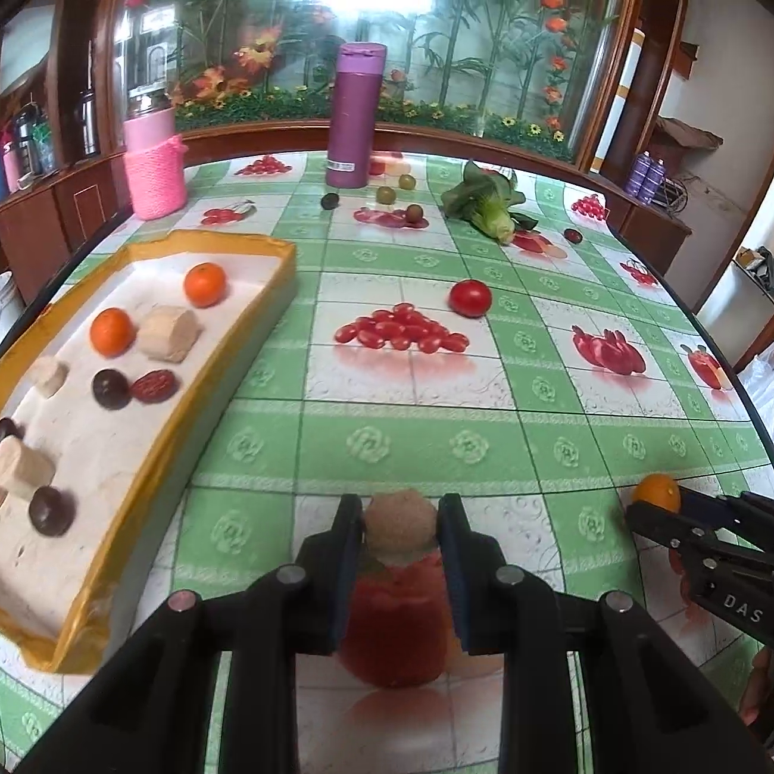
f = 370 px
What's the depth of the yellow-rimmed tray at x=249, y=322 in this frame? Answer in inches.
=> Roughly 7.5 inches
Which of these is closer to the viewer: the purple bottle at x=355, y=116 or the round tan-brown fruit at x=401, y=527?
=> The round tan-brown fruit
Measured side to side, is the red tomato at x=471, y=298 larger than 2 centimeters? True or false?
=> True
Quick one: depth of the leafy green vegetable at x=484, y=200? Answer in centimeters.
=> Roughly 37.7 centimeters
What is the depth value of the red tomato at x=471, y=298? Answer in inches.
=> Roughly 10.5 inches
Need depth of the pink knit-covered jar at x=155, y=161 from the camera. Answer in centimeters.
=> Roughly 28.5 centimeters
